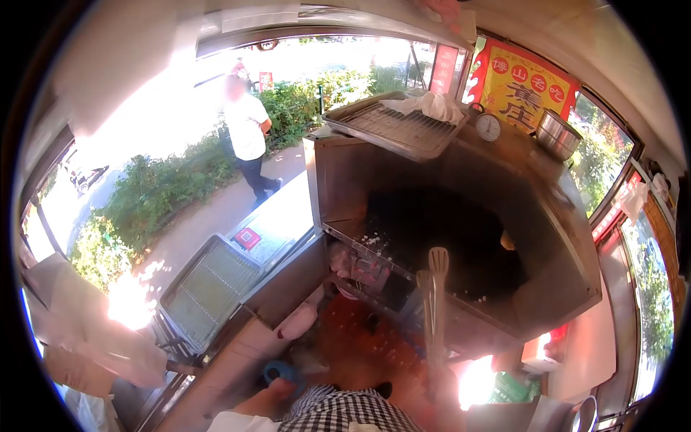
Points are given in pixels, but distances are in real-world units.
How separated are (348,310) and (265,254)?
0.686 m

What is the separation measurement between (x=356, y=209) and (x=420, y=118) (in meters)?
0.394

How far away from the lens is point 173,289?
69.7cm

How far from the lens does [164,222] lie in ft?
8.082

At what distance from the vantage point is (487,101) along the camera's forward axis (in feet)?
3.908

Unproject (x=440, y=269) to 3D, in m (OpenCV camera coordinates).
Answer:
(0.178, 0.083, 0.430)

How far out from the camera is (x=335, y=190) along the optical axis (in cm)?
68.1

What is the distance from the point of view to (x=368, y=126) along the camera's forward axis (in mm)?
594

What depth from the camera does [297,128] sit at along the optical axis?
4395 millimetres

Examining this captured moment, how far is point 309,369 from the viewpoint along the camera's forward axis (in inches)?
45.42

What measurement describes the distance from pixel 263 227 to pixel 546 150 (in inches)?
58.69

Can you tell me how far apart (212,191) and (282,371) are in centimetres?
312.3

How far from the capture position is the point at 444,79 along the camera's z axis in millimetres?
1291

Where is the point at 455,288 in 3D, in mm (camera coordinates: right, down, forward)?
(340, 201, 668)

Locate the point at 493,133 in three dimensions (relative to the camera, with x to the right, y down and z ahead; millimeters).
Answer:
(477, -327, 600)

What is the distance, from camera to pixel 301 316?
1025 mm
